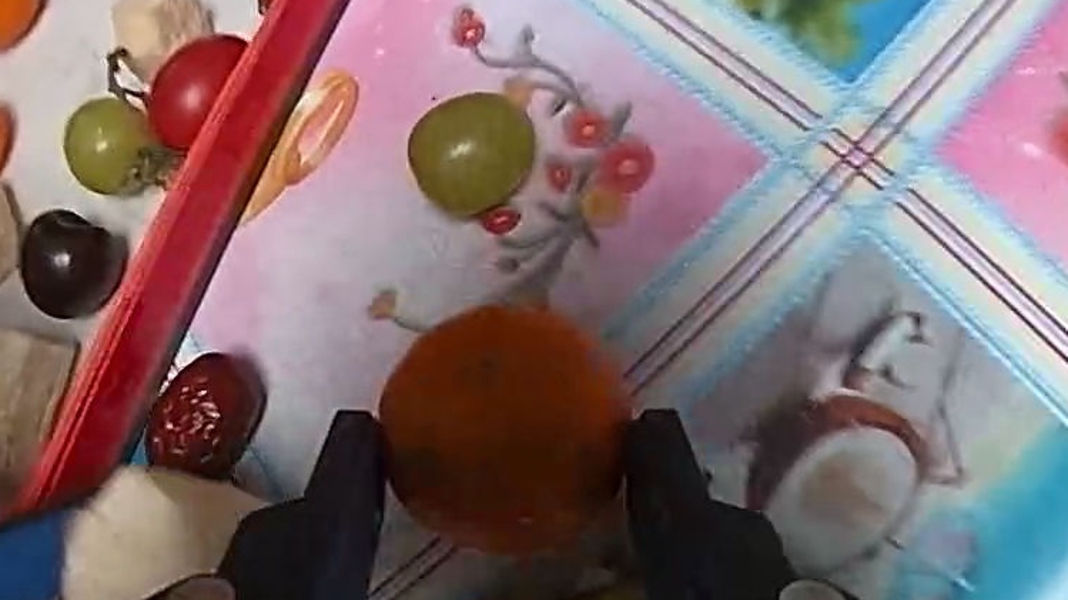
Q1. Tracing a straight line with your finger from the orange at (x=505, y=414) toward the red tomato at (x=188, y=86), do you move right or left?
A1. Left.

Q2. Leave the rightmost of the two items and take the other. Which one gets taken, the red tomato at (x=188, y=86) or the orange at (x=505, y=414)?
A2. The red tomato.

